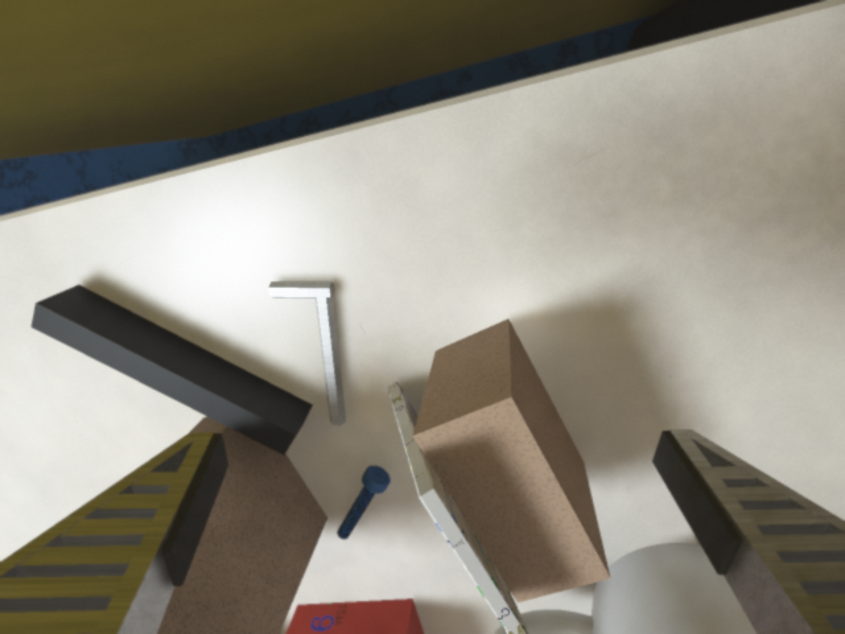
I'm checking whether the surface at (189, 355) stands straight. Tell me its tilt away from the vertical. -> 0 deg
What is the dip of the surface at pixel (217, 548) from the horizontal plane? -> 90 deg
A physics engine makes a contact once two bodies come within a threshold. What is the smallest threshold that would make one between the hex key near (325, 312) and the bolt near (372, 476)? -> 2.2 centimeters
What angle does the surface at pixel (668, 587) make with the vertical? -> 7 deg
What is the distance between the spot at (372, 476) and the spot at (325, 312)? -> 7.2 centimeters
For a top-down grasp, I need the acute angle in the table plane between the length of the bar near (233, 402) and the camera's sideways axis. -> 27 deg
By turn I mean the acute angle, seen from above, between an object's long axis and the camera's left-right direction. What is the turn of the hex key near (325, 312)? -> 88 deg
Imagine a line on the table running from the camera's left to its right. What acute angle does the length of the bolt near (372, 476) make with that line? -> 63 deg
